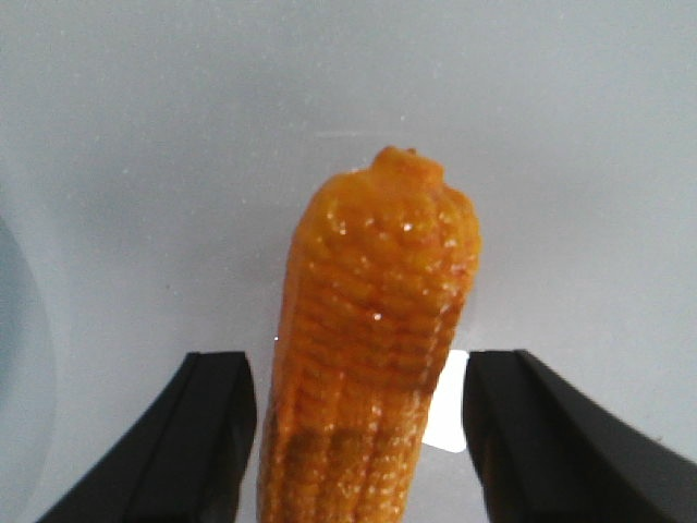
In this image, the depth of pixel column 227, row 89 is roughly 6.1 in.
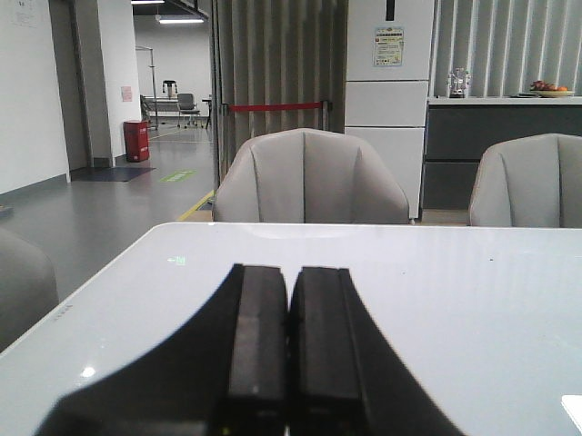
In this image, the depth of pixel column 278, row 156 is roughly 47.2 in.
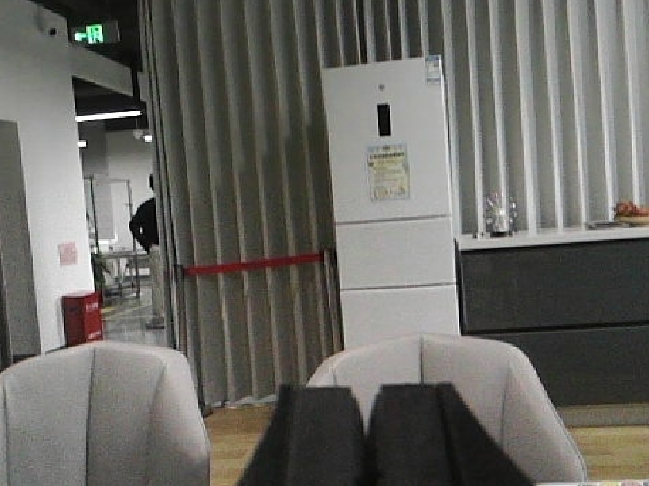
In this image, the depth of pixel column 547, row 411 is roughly 41.1 in.
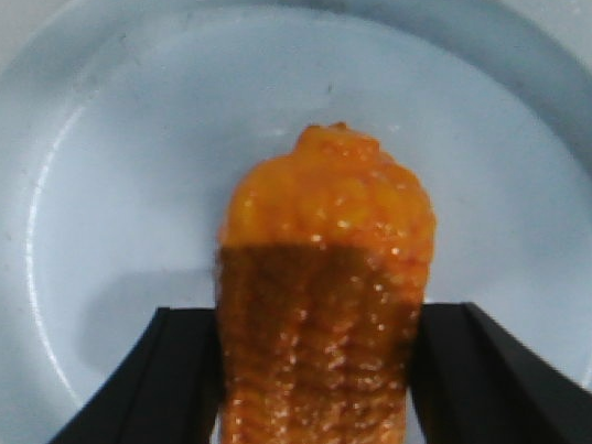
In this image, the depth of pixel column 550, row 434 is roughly 3.0 in.
